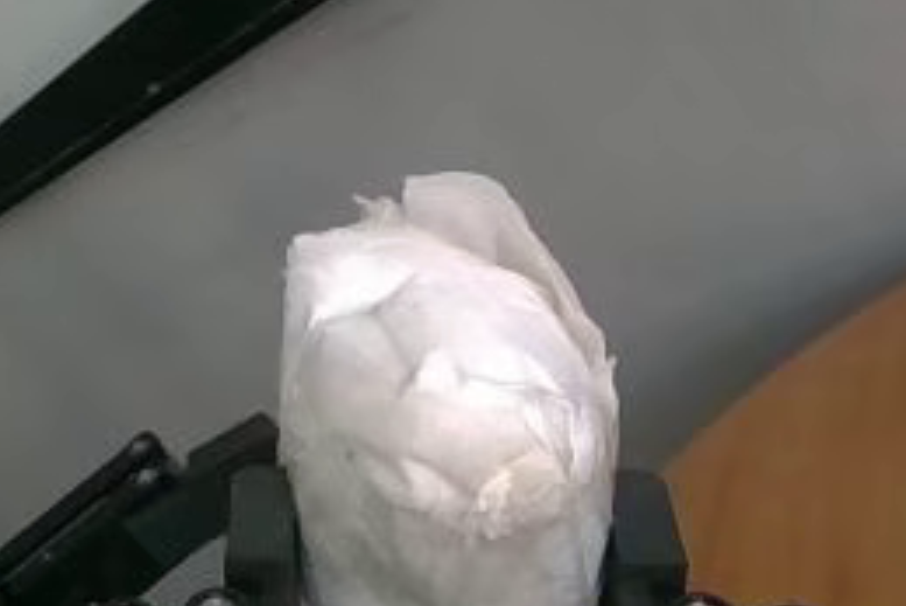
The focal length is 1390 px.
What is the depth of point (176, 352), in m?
1.158
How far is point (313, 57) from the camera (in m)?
0.791
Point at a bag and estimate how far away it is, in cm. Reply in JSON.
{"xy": [446, 467], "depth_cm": 13.6}
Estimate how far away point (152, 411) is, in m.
1.281
